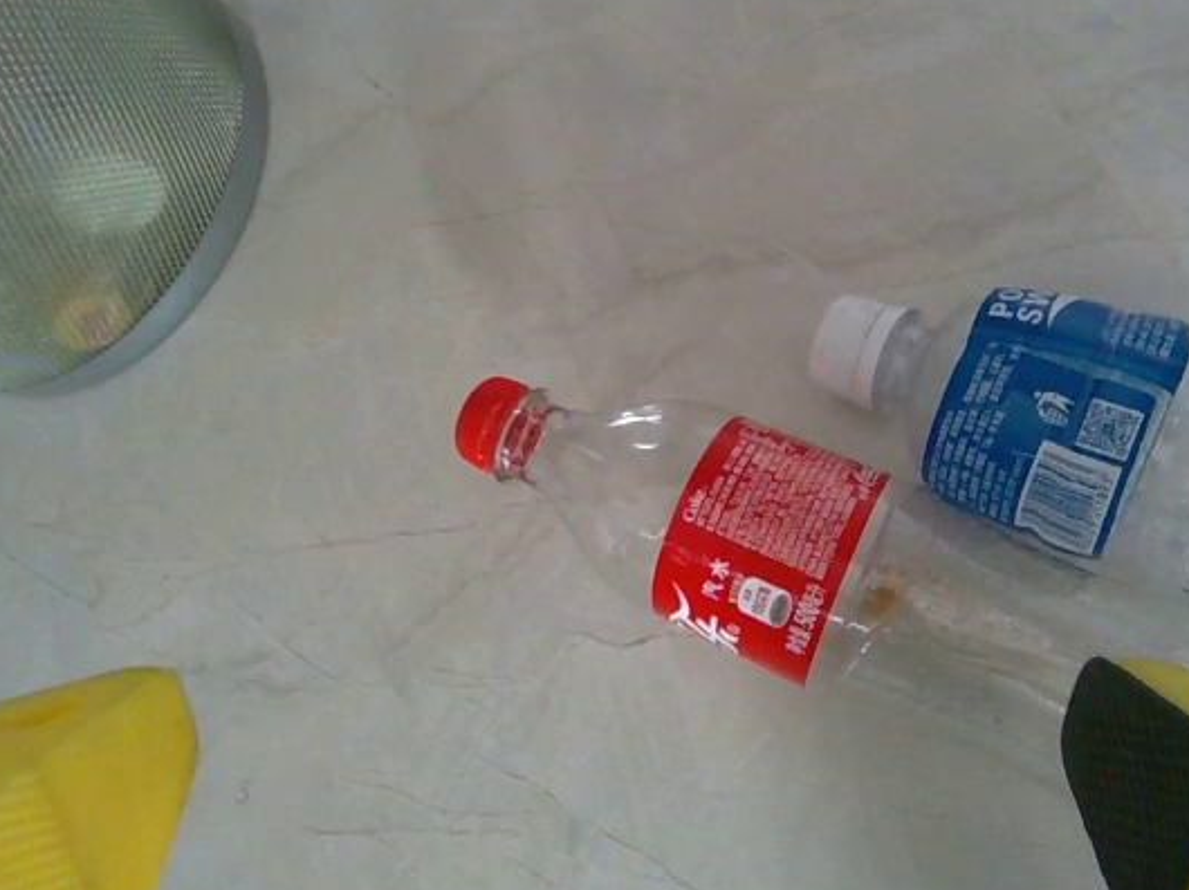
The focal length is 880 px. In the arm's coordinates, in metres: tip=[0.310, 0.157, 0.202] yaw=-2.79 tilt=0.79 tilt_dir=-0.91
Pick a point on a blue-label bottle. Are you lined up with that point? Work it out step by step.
Blue-label bottle: pixel (1053, 424)
Where the gripper would land if it went straight down: (788, 664)
Error right in the picture ≈ 0.067 m
Error up in the picture ≈ 0.054 m
Picture right, in the arm's axes = (cos(yaw), sin(yaw)) = (cos(-2.79), sin(-2.79)) = (-0.939, -0.344)
Picture up, in the arm's axes = (-sin(yaw), cos(yaw)) = (0.344, -0.939)
Move = error right × picture right + error up × picture up = 0.067 × (-0.939, -0.344) + 0.054 × (0.344, -0.939) = (-0.044, -0.074) m
Goal = tip + move = (0.310, 0.157) + (-0.044, -0.074) = (0.266, 0.083) m
Distance to move = √((-0.044)² + (-0.074)²) = 0.086 m
Lined up (within 0.02 m)? 0.086 ≥ 0.02, so no
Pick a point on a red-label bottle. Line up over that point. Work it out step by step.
Red-label bottle: pixel (772, 550)
Where the gripper would land if it went straight down: (788, 664)
Error right in the picture ≈ 0.000 m
Error up in the picture ≈ 0.028 m
Picture right, in the arm's axes = (cos(yaw), sin(yaw)) = (cos(-2.79), sin(-2.79)) = (-0.939, -0.344)
Picture up, in the arm's axes = (-sin(yaw), cos(yaw)) = (0.344, -0.939)
Move = error right × picture right + error up × picture up = 0.000 × (-0.939, -0.344) + 0.028 × (0.344, -0.939) = (0.010, -0.026) m
Goal = tip + move = (0.310, 0.157) + (0.010, -0.026) = (0.320, 0.131) m
Distance to move = √(0.010² + (-0.026)²) = 0.028 m
Already lined up (within 0.02 m)? 0.028 ≥ 0.02, so no
